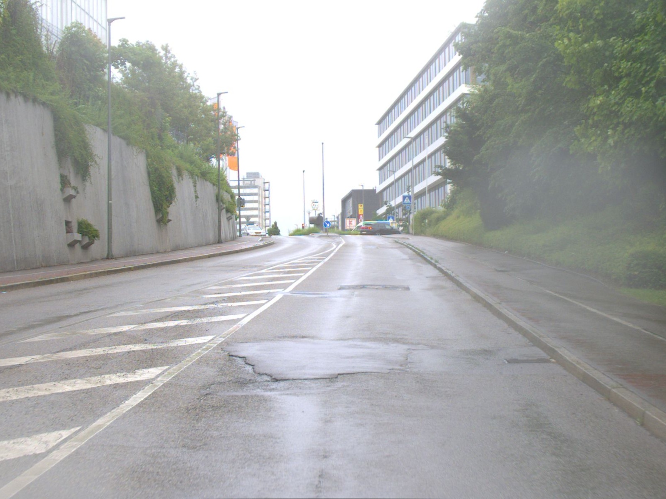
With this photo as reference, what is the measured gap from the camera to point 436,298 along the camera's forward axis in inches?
1030

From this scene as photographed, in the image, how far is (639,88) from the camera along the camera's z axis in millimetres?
31130

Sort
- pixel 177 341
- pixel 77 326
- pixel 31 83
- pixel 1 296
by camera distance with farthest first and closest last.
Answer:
pixel 31 83
pixel 1 296
pixel 77 326
pixel 177 341

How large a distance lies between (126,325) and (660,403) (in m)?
9.69

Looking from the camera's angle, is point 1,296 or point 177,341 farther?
point 1,296

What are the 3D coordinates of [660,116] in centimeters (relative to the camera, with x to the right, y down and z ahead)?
(687, -278, 3002)

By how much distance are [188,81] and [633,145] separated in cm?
4453

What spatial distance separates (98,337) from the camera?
17.6 meters

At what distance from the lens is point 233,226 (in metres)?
76.7

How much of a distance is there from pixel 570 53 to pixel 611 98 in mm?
4606

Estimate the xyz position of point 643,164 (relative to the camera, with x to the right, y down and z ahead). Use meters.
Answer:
(6.93, -1.88, 31.87)

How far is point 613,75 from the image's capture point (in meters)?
32.2

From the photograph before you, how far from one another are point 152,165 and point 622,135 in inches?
1101

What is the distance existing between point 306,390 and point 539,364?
128 inches

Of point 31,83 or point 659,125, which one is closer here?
point 659,125

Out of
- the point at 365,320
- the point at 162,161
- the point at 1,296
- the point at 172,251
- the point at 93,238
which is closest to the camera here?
the point at 365,320

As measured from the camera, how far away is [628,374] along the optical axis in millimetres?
12781

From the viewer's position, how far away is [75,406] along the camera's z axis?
11280 millimetres

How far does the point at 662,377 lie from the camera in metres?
12.7

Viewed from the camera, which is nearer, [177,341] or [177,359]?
[177,359]

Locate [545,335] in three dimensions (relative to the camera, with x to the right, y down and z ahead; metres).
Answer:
(2.63, 1.06, 17.68)

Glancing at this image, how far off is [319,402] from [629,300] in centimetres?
1312

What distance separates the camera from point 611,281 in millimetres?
29078
